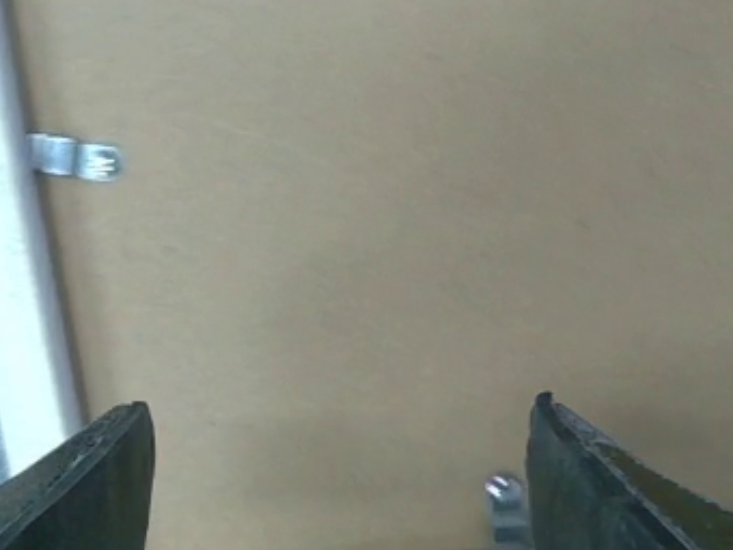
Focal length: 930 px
Query: How far off is the spot at 35,369 from the clip @ 76,158? Roughly is fine.
Result: 46 millimetres
Query: how far away is the clip @ 76,158 from the camera in this shot
Roughly is fine.
Result: 198 millimetres
Query: What's the distance from my viewpoint to the spot at 421,333? Roughly is fine.
Result: 197 millimetres
Query: Find the depth of the spot at 16,236. Roughly is fine.
Result: 194 millimetres
Query: camera to the spot at 412,328 distance pls
Roughly is fine.
Result: 197 millimetres
Query: What distance separates the spot at 169,259 from the camera? Roughly is fine.
Result: 200 millimetres
